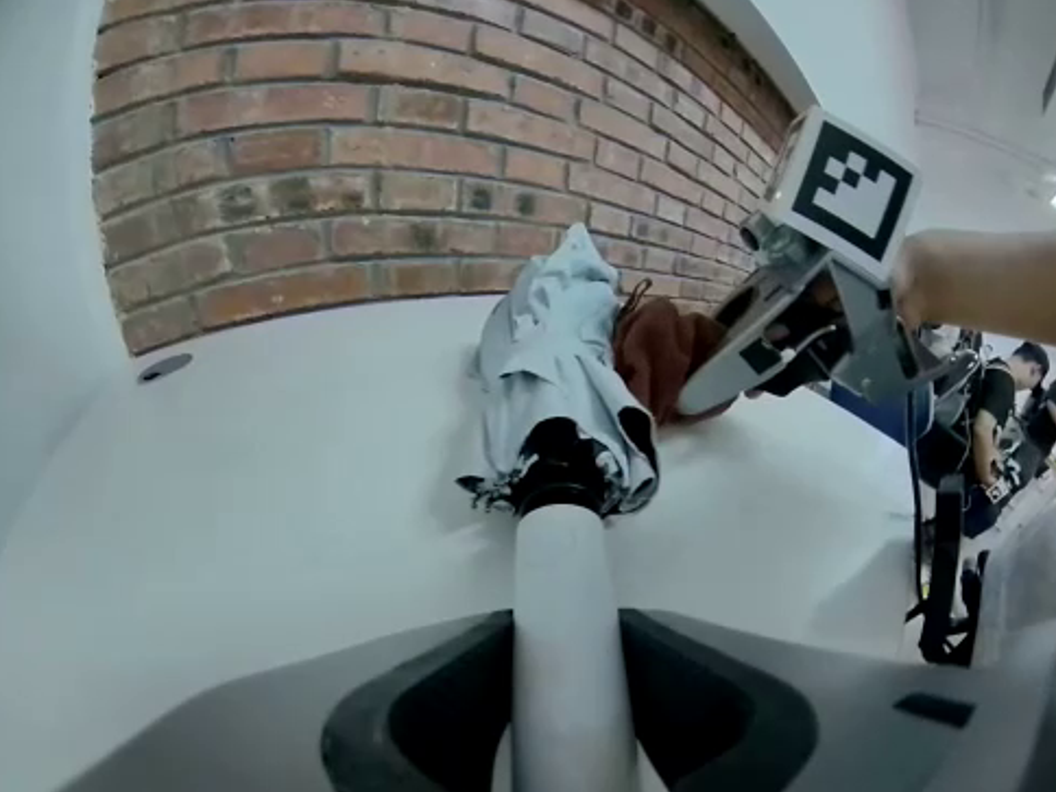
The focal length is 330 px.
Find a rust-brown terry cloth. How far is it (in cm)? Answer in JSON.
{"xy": [660, 343], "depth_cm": 19.9}
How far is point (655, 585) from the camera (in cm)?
14.7
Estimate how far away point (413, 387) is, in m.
0.250
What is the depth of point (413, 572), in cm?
13.2
